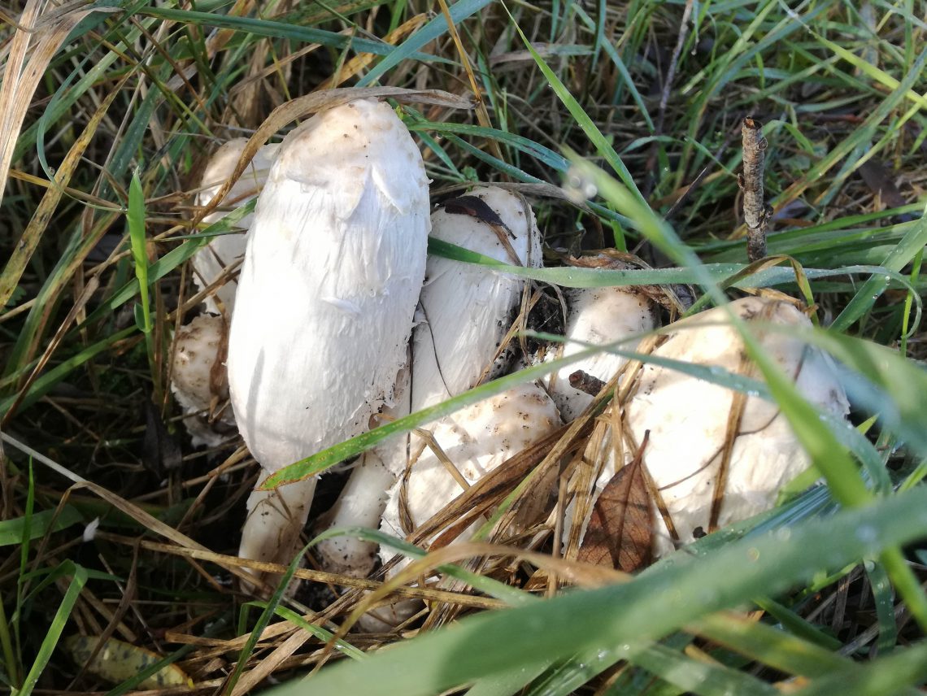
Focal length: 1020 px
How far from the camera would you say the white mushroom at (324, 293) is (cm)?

29.7 centimetres

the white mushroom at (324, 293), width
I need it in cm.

5.0 centimetres

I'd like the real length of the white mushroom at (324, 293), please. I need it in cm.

13.6 centimetres

